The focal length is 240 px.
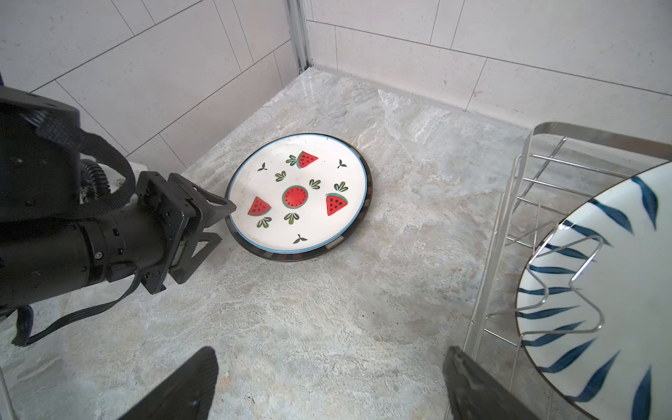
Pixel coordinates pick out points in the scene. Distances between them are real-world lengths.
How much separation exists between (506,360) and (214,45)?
2.081 feet

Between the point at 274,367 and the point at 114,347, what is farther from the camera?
the point at 114,347

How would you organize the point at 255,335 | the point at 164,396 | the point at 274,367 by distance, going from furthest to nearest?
the point at 255,335 > the point at 274,367 > the point at 164,396

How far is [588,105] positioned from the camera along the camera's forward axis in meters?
0.376

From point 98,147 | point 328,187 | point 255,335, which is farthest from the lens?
point 328,187

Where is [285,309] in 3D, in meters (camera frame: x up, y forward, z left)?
(-0.115, 0.280, 0.063)

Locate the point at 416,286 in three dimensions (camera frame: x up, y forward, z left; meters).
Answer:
(-0.088, 0.286, -0.097)

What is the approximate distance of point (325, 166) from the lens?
37.7 cm

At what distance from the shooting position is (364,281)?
293mm

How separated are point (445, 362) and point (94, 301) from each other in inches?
17.54

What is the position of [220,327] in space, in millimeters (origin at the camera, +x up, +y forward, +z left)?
(-136, 275, 142)

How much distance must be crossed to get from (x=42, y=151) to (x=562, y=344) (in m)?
0.399

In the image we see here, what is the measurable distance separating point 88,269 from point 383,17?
551 millimetres

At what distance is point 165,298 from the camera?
0.986 feet

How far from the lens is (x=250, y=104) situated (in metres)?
0.565

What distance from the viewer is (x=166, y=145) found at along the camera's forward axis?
1.480 ft

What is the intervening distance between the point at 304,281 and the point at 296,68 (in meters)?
0.547

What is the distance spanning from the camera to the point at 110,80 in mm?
354

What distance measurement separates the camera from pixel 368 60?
21.15 inches

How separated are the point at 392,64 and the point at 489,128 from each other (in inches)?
8.88

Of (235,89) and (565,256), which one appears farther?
(235,89)

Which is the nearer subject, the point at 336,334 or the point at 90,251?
the point at 90,251

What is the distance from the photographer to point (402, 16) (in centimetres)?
44.7
